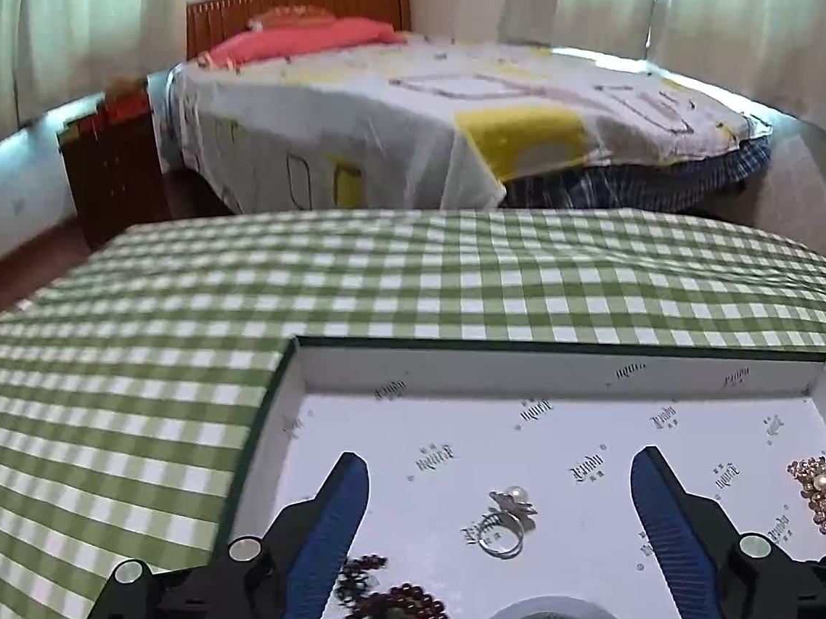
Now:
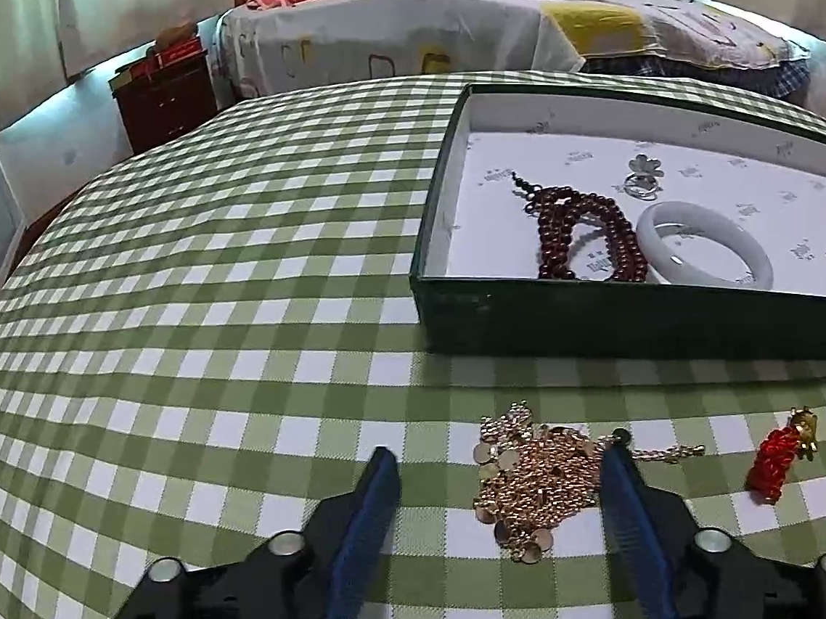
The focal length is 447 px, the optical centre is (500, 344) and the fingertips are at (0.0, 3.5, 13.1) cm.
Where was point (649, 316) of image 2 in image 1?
out of view
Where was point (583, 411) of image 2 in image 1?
out of view
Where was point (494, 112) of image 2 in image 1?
[332, 371]
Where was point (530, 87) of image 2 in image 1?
[374, 340]
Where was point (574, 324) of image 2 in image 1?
out of view
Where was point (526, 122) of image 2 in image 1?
[375, 382]
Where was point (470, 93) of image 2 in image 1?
[297, 347]
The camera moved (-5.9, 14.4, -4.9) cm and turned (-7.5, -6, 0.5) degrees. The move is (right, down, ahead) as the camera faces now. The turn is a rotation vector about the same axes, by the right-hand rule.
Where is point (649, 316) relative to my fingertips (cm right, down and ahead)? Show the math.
Match in image 1: out of view, so can't triangulate
Depth ≈ 13.6 cm
Right of the camera ≈ 4.7 cm
Down from the camera ≈ -0.9 cm
From the fingertips = (right, down, depth) - fingertips = (4.7, -0.9, 13.6) - (0.0, 3.5, 13.1) = (4.7, -4.4, 0.5) cm
If I closed now, would that point be between the fingertips? no
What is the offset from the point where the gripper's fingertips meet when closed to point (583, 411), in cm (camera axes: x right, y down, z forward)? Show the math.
Match in image 1: out of view, so can't triangulate
Depth ≈ 14.1 cm
Right of the camera = (x - centre x) * depth / focal length = (583 - 500) * 14.1 / 447 = 2.6 cm
Down from the camera = (y - centre y) * depth / focal length = (411 - 344) * 14.1 / 447 = 2.1 cm
From the fingertips = (right, down, depth) - fingertips = (2.6, 2.1, 14.1) - (0.0, 3.5, 13.1) = (2.6, -1.4, 1.0) cm
If I closed now, would that point be between the fingertips? maybe
